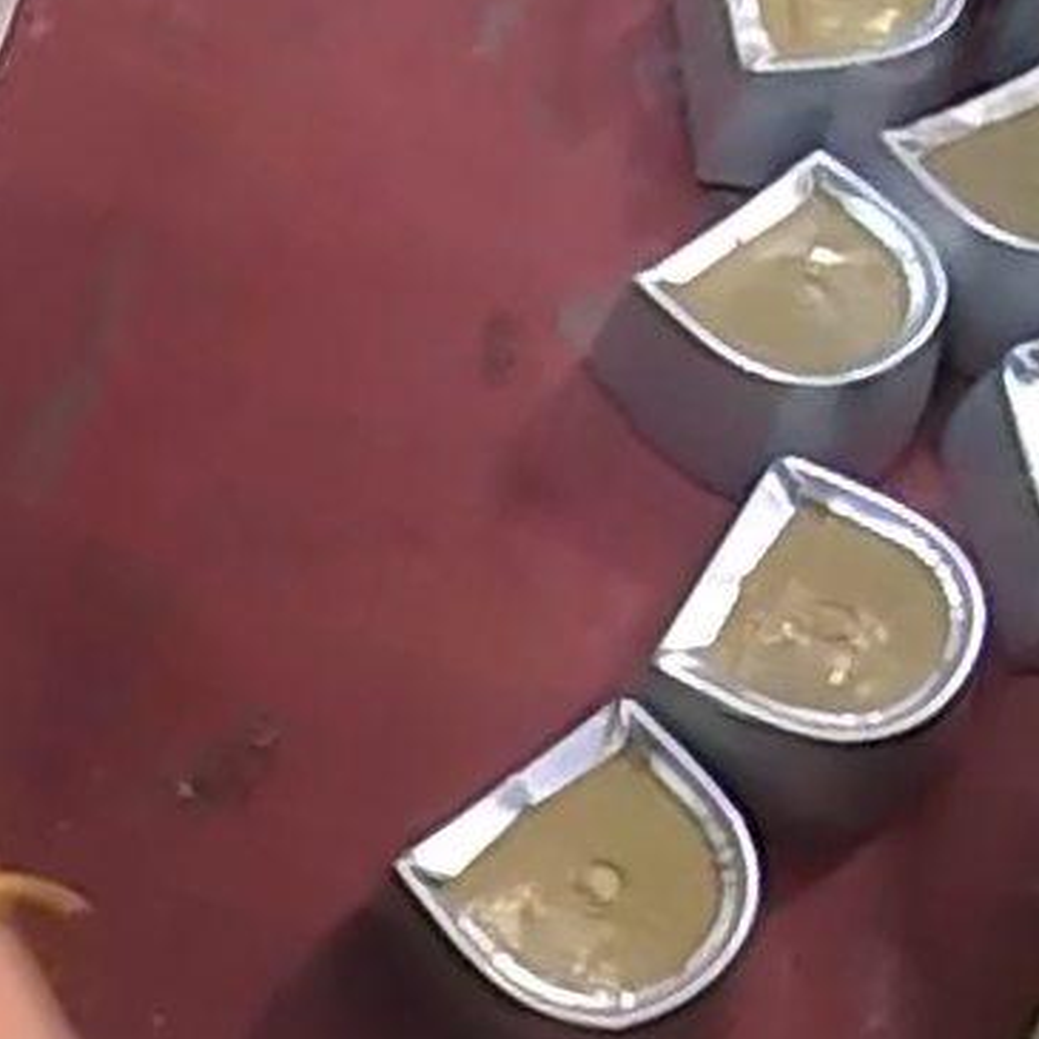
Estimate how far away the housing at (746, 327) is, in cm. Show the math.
Edge pixels: (653, 449), (935, 255)
True span ≈ 7.5 cm
Span in the image = √((935 - 653)² + (449 - 255)²) = 342 px
Focal length ≈ 1900 px
Depth = focal length · true span / span in the image = 1900 · 7.5 / 342 = 41.7 cm
